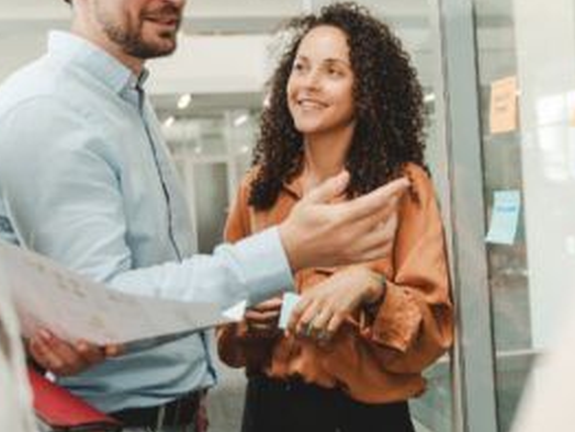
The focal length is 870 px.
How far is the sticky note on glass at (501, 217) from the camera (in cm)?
175.9
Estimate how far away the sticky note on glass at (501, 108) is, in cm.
177.0
